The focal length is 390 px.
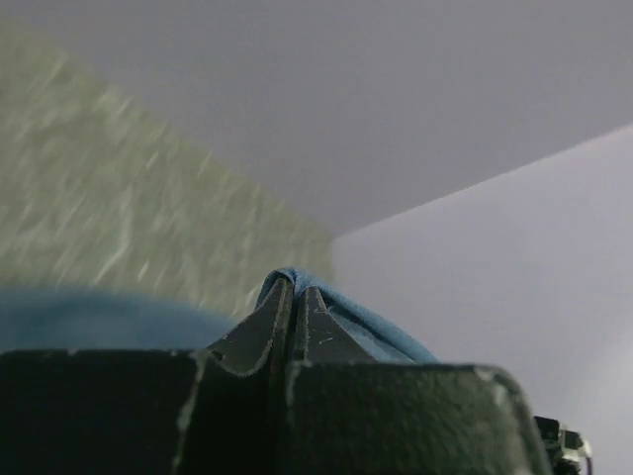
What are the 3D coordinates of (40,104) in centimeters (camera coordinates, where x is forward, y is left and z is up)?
(55.5, 39.9, 19.7)

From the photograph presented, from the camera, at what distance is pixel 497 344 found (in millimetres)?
843

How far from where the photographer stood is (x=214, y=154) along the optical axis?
0.74 meters

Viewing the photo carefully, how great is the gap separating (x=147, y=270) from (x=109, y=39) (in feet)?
1.08

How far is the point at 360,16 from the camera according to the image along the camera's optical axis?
1.802ft

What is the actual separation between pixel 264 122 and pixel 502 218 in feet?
2.00

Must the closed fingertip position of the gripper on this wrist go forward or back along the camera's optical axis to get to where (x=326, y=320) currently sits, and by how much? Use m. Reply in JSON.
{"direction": "back", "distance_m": 0.049}

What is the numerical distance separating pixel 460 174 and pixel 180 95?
2.154 ft

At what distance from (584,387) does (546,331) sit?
119 mm

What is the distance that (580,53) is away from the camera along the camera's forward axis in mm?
672

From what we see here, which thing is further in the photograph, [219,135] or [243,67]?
[219,135]

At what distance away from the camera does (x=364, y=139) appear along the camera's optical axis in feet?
2.55

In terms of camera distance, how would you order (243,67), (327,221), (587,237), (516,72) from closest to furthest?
(243,67), (516,72), (587,237), (327,221)

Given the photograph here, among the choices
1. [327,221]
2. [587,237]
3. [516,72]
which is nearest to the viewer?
[516,72]

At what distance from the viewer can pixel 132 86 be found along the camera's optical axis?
586 millimetres

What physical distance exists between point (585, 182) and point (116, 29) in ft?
3.09

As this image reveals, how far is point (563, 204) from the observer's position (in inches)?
33.91

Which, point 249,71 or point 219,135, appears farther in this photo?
point 219,135

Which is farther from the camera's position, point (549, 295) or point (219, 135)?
point (549, 295)

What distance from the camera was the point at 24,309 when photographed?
42.3 cm

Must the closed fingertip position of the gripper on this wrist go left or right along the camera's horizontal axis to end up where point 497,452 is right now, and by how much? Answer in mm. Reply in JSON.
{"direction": "right", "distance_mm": 20}

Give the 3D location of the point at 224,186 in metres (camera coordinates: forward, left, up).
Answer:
(0.821, 0.193, 0.113)

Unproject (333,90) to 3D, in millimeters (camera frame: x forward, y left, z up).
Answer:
(658, -32, 255)

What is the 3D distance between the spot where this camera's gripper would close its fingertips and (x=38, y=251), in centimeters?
46.1

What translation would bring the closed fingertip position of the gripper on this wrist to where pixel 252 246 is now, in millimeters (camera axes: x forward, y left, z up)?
(735, 136, 2)

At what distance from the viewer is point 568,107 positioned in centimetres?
78.7

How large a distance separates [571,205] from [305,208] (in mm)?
604
